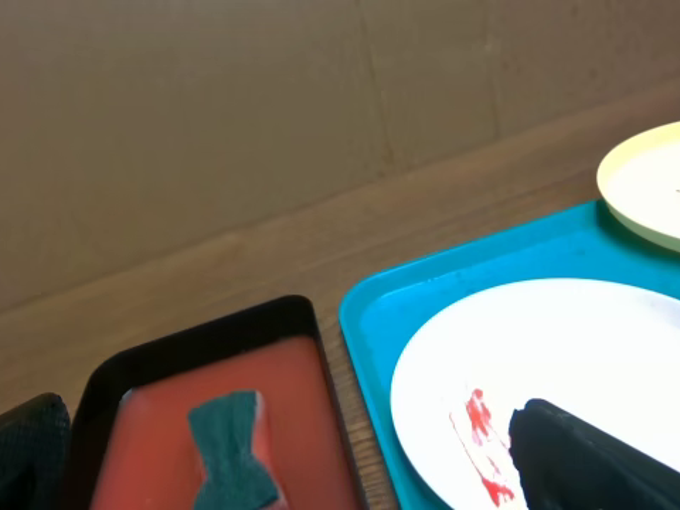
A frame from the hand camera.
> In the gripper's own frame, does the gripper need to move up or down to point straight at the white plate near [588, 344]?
down
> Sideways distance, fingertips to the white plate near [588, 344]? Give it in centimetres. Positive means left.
-18
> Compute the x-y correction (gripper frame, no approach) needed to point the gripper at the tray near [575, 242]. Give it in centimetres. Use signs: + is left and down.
(-23, 8)
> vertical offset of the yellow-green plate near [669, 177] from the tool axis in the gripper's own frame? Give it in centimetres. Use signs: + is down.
4
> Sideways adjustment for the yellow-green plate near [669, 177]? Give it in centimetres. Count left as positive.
-31
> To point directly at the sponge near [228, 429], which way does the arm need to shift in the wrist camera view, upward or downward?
down
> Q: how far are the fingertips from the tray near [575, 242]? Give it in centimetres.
36
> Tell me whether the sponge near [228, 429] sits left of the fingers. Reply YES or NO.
YES
